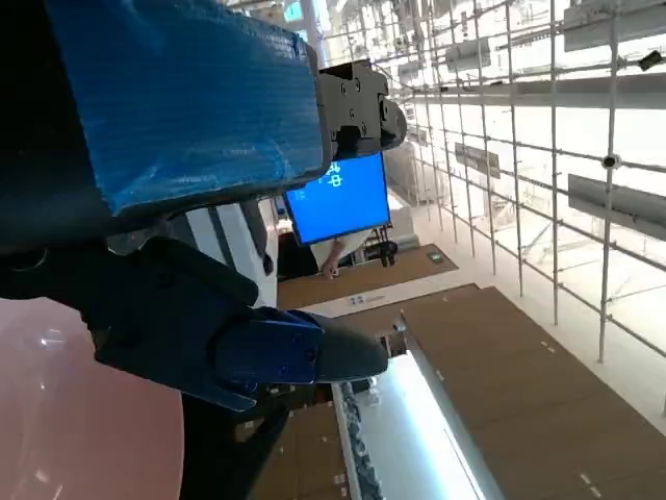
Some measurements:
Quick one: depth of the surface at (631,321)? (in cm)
289.2 cm.
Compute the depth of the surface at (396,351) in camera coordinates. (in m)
3.511 m.
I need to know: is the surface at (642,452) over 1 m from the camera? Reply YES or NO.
YES.
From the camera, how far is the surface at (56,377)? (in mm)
277 mm.
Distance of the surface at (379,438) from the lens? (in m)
2.843 m.
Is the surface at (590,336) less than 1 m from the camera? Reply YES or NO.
NO.
